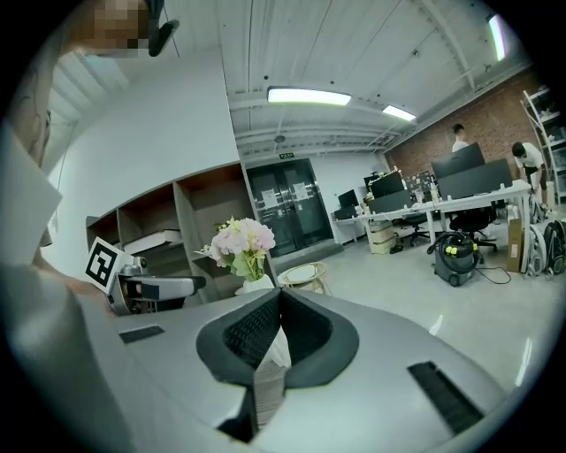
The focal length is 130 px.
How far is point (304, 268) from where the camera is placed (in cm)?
117.4

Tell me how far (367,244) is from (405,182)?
1.880 m

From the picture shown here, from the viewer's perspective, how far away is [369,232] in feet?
7.753

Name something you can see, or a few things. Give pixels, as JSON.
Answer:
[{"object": "grey vacuum cleaner", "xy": [455, 249]}]

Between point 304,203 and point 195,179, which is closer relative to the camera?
point 195,179

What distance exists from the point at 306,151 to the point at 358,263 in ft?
9.441

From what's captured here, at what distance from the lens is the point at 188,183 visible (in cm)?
44.1

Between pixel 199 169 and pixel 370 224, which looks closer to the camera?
pixel 199 169

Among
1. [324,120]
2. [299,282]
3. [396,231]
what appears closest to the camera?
[299,282]

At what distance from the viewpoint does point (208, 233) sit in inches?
20.15

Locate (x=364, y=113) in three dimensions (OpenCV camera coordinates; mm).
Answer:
(1756, -2409, 2126)

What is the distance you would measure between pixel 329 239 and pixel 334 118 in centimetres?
289.6

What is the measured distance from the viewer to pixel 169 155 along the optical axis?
1.713ft

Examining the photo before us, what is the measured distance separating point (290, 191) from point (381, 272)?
2670 mm

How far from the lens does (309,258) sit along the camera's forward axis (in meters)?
3.138

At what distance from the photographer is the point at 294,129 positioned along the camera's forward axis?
2.311 metres

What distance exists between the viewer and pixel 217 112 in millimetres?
581

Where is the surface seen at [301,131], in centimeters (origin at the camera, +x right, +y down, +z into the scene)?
(36.5, -195.0, 244.4)
